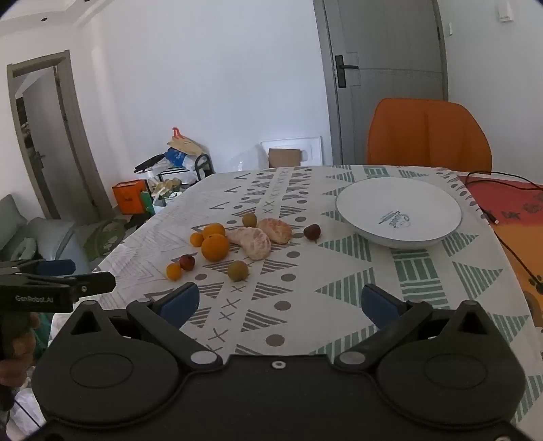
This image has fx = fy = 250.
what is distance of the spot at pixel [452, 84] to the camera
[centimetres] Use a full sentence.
The estimated depth of the spot at pixel [452, 84] from the camera is 118.0 cm.

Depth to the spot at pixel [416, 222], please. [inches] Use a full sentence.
The camera is separated from the spot at pixel [416, 222] by 14.4 in.

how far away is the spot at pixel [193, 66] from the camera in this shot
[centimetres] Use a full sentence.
The spot at pixel [193, 66] appears at a camera distance of 163.3 cm.

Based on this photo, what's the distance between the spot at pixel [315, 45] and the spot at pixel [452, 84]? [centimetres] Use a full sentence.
The real-world distance between the spot at pixel [315, 45] and the spot at pixel [452, 84] is approximately 96.2 cm.

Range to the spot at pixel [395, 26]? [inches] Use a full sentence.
Looking through the camera, the spot at pixel [395, 26] is about 45.6 in away.

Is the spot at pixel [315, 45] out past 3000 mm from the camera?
no

